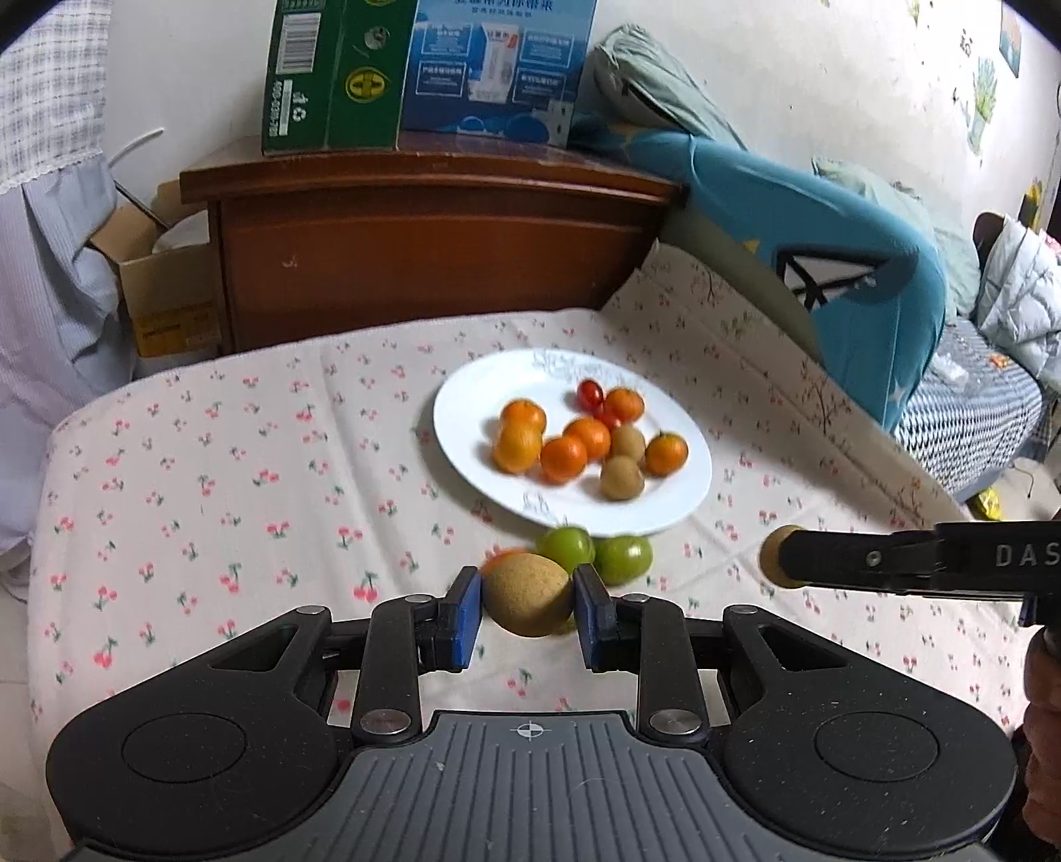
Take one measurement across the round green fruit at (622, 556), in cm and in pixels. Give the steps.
Real size ≈ 2.6 cm
Edge pixels: (618, 536), (629, 582)
Apparent size = √((629 - 618)² + (582 - 536)²) = 47 px
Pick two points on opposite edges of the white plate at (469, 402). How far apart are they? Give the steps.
Real size ≈ 20.1 cm
Edge pixels: (434, 409), (710, 474)
Apparent size = √((710 - 434)² + (474 - 409)²) = 284 px
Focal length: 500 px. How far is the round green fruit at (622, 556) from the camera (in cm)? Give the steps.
Distance = focal length · real size / apparent size = 500 · 2.6 / 47 = 27.7 cm
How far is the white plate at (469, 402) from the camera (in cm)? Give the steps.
Distance = focal length · real size / apparent size = 500 · 20.1 / 284 = 35.4 cm
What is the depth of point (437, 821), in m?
0.04
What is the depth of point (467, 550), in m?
0.27
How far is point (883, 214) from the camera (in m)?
0.29
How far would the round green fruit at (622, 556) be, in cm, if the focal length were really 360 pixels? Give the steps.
Distance = focal length · real size / apparent size = 360 · 2.6 / 47 = 19.9 cm
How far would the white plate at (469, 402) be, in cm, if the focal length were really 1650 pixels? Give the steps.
Distance = focal length · real size / apparent size = 1650 · 20.1 / 284 = 116.8 cm
